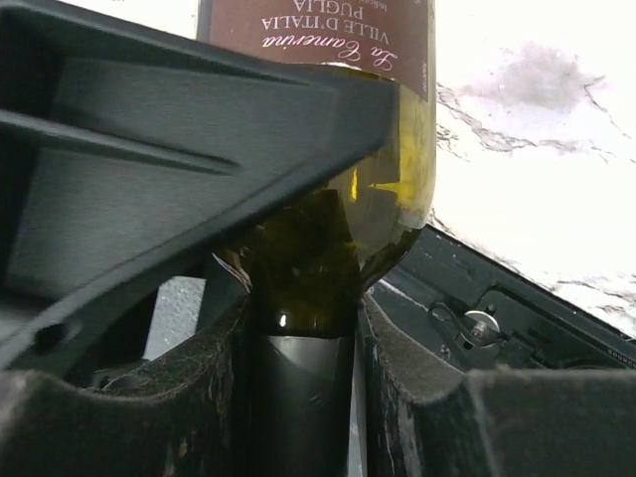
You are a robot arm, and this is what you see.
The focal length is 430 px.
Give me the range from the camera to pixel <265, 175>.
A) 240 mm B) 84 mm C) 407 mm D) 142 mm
B
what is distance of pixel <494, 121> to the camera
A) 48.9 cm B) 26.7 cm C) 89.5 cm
B
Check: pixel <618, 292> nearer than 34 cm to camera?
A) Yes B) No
A
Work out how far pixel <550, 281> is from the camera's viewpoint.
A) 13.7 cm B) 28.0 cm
B
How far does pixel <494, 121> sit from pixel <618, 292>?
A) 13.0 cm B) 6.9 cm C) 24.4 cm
A
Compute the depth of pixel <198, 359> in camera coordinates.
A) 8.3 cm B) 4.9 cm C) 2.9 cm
A
